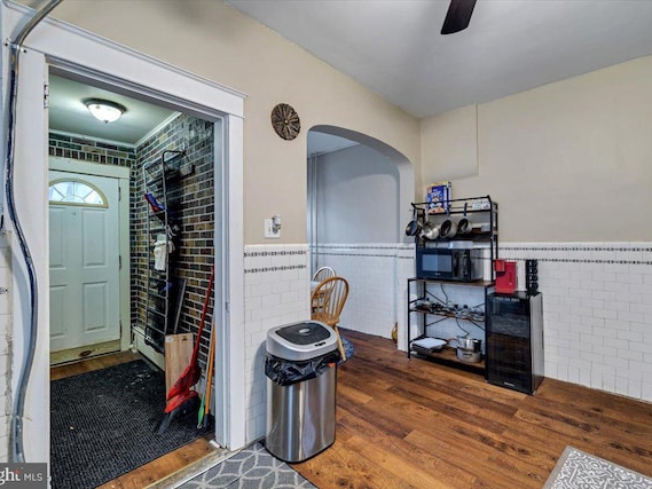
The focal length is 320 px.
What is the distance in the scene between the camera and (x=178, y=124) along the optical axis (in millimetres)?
2871

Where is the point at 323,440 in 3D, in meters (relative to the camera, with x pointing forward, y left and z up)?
(1.87, 0.01, -1.16)

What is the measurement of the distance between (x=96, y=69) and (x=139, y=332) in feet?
10.2

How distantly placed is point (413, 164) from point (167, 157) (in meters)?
2.50

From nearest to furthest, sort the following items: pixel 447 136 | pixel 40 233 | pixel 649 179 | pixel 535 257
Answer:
pixel 40 233, pixel 649 179, pixel 535 257, pixel 447 136

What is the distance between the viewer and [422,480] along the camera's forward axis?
1.62 meters

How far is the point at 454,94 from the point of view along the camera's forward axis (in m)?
2.95

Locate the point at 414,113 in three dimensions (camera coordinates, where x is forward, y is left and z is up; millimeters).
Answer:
(3405, -966, 1419)

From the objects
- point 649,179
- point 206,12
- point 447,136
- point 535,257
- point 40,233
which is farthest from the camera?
point 447,136

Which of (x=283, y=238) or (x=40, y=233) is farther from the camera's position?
(x=283, y=238)

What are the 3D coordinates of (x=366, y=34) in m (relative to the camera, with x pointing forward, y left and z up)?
(2.11, -0.27, 1.41)

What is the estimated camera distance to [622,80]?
2.41 meters

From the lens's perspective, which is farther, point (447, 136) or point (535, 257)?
point (447, 136)

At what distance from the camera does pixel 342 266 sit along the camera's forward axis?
180 inches

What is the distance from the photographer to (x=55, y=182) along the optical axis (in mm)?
3396

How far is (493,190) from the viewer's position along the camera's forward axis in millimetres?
3076

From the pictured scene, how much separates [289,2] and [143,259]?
10.0 ft

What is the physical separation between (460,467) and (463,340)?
57.8 inches

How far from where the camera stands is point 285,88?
221 centimetres

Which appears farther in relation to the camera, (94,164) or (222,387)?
(94,164)

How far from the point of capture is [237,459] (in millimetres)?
1829

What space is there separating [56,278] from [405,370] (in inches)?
146

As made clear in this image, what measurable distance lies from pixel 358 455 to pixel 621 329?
2.30 meters
